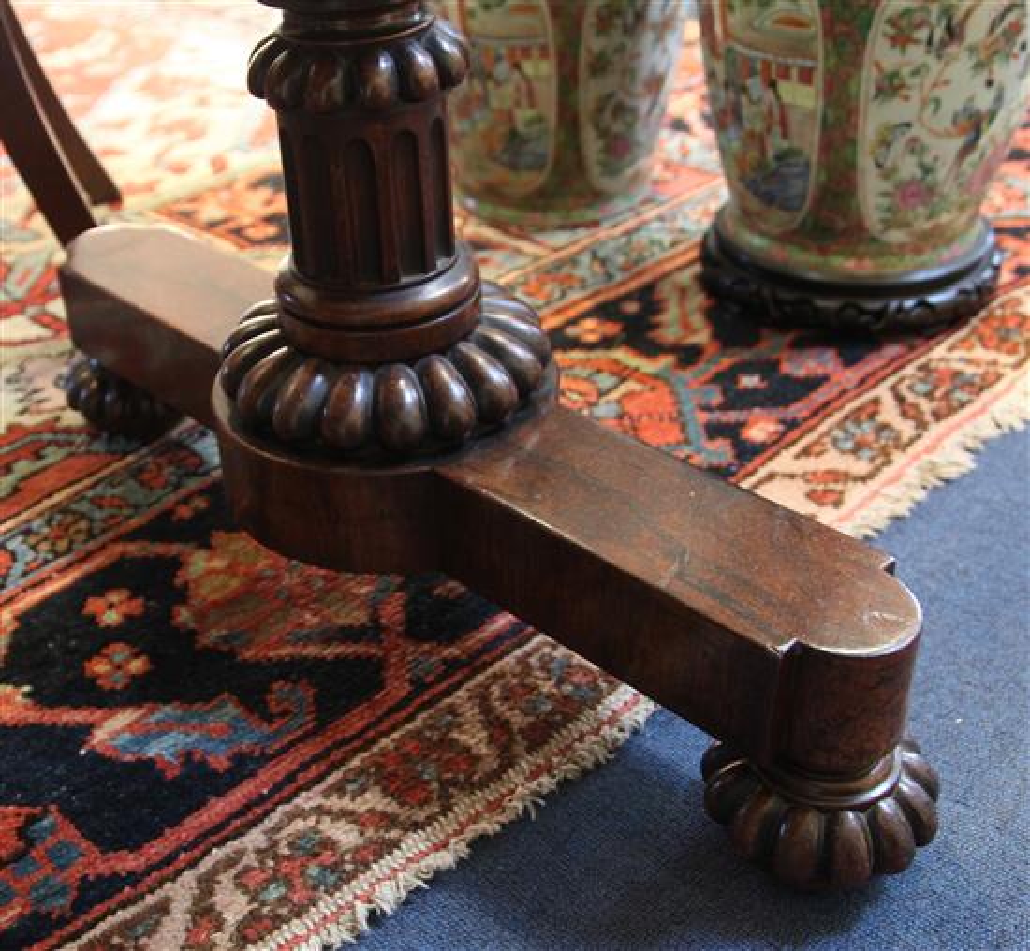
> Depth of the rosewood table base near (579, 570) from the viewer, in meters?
about 1.16 m
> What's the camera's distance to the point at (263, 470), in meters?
about 1.24 m
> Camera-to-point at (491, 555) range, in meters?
about 1.21 m
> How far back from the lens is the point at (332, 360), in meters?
about 1.22 m
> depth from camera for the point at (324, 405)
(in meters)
about 1.21 m
